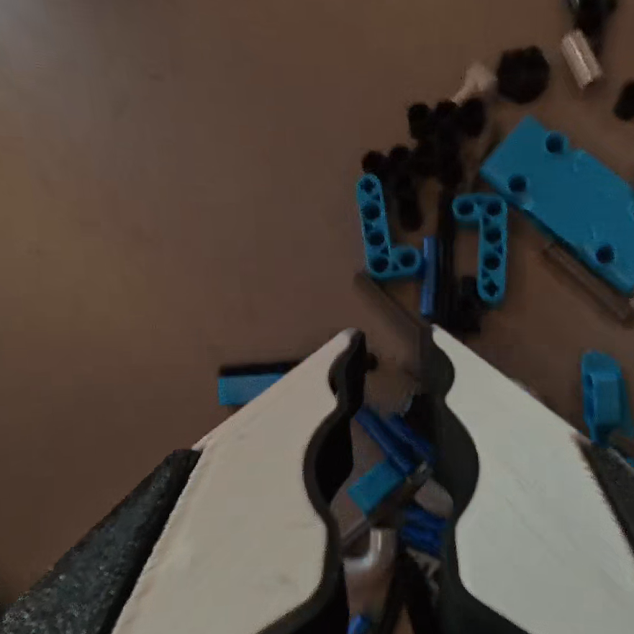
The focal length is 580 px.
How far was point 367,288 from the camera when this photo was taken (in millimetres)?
175

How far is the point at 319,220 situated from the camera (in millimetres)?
187

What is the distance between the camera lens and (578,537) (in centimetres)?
7.0

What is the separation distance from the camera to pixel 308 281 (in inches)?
7.19

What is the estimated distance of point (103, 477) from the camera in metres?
0.182

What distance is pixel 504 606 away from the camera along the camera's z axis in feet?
0.204

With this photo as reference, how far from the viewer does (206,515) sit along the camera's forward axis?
0.269 ft
